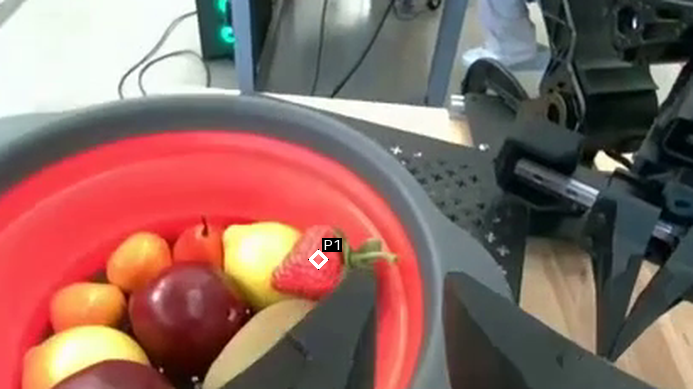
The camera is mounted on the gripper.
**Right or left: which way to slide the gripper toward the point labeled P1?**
left

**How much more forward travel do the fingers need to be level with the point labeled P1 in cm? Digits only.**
10.6

